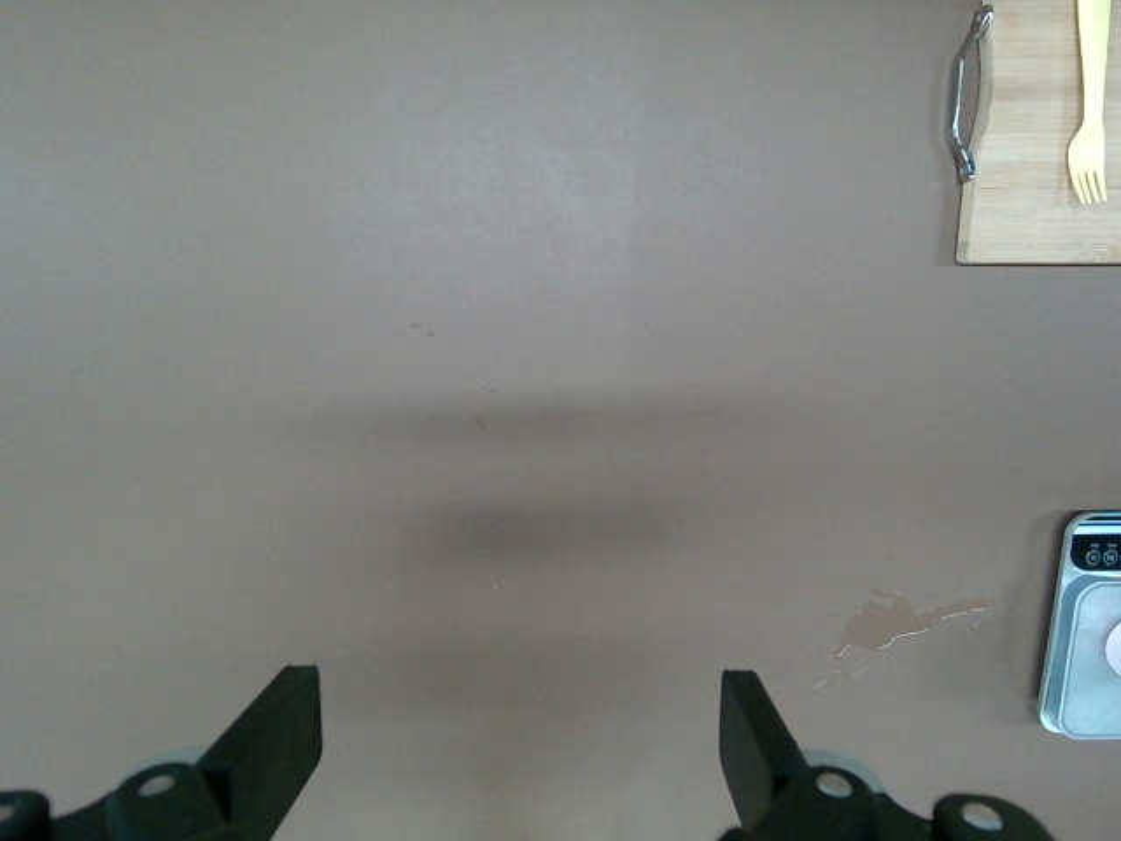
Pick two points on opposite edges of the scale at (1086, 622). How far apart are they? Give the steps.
Actual size ~ 19.7 cm
Edges: (1079, 514), (1079, 740)
Size in the image = 740 - 514 = 226 px
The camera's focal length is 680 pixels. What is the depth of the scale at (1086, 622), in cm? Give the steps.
Depth = focal length * actual size / size in the image = 680 * 19.7 / 226 = 59.3 cm
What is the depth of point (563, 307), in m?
0.522
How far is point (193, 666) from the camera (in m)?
0.579
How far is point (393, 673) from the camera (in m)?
0.585
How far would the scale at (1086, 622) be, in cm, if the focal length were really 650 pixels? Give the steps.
Depth = focal length * actual size / size in the image = 650 * 19.7 / 226 = 56.7 cm
